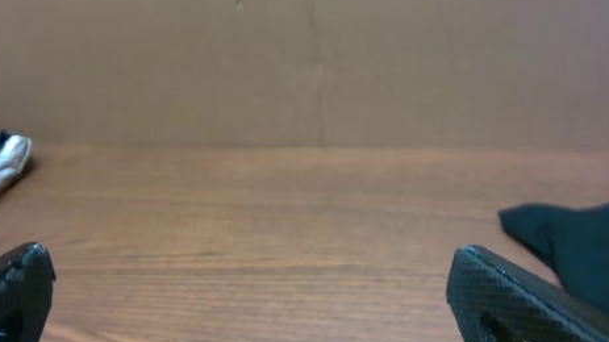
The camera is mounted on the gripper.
Q1. How should I move, left or right, to get my gripper in line with the dark garment at 605,245? Answer in a sentence.
A1. That's right.

